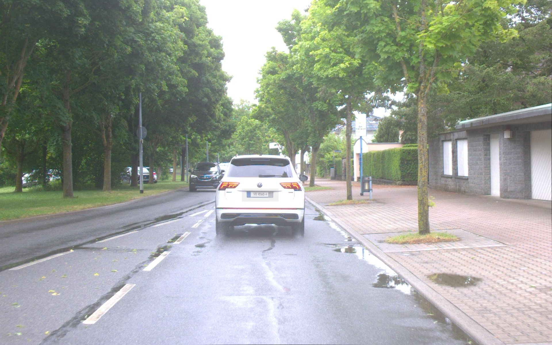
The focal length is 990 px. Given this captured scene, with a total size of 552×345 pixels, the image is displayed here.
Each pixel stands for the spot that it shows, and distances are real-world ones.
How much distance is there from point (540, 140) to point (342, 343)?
75.5 ft

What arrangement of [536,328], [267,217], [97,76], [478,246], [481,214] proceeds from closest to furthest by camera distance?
1. [536,328]
2. [478,246]
3. [267,217]
4. [481,214]
5. [97,76]

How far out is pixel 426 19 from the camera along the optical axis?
59.7 ft

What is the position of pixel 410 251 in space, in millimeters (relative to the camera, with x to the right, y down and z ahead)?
(2232, 1346, 16090)

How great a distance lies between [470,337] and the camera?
8.68m

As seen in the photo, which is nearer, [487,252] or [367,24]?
[487,252]

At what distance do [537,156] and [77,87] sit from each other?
59.1 feet

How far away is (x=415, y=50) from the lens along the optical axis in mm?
18387

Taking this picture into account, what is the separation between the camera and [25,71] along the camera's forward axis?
28.8m

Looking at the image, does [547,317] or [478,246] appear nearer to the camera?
[547,317]

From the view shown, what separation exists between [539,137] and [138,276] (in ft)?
65.3

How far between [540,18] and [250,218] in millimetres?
24376

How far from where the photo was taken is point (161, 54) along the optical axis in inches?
1490

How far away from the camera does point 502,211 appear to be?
24729 millimetres

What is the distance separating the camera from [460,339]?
8.38 m

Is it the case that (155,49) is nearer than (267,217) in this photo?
No

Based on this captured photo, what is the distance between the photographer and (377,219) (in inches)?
981

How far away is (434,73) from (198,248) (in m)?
5.59

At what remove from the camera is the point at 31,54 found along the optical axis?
2861cm

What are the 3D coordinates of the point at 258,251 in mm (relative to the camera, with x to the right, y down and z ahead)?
(-266, 1372, 16470)

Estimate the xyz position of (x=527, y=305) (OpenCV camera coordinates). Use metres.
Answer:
(2.59, 1.39, 10.06)

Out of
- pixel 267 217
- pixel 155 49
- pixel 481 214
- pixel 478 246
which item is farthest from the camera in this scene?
pixel 155 49

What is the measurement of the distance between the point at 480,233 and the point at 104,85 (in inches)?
1124
